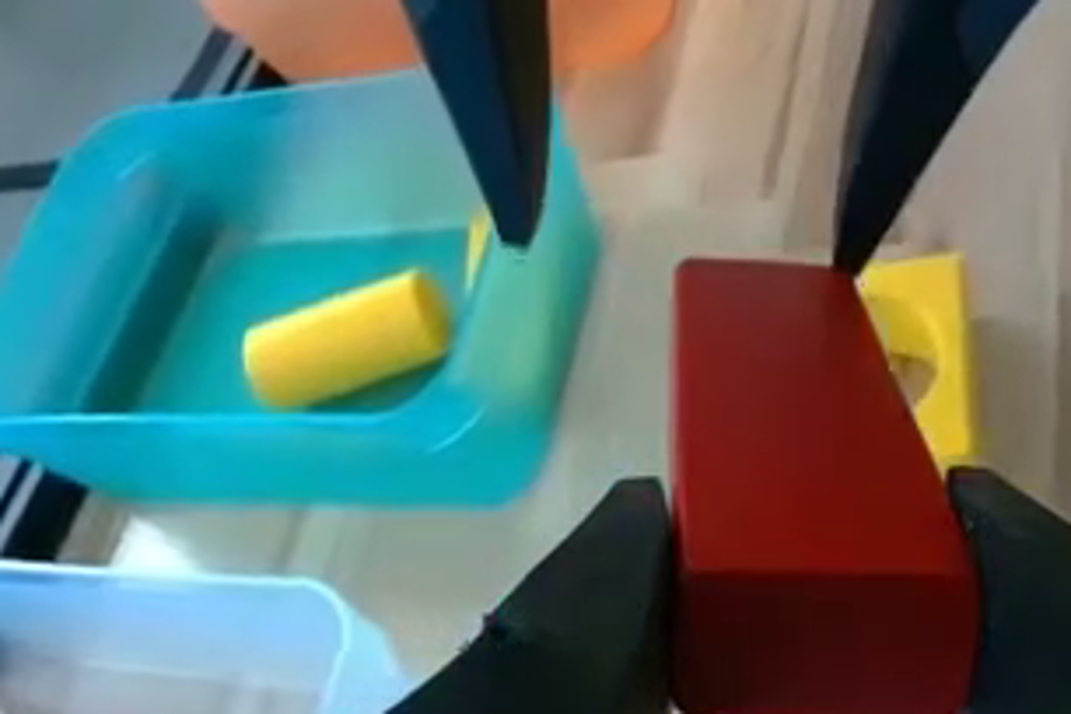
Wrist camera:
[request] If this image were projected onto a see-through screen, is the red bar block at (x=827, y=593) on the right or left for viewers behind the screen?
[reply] left
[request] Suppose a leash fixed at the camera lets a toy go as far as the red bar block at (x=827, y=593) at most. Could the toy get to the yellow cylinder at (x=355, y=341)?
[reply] no
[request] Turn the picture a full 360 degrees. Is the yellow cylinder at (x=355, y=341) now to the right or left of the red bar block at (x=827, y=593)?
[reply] left
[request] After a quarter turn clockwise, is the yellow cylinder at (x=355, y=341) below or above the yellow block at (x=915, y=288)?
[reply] above
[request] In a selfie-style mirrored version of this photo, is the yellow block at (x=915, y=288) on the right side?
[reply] no
